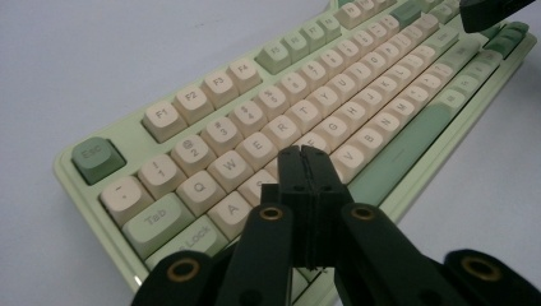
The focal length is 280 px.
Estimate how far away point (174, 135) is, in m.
0.152
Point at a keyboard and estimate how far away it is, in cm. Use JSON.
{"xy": [373, 86], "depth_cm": 18.6}
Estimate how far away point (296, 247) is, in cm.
7.6
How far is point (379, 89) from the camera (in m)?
0.185
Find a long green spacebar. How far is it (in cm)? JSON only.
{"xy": [370, 186], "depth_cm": 14.4}
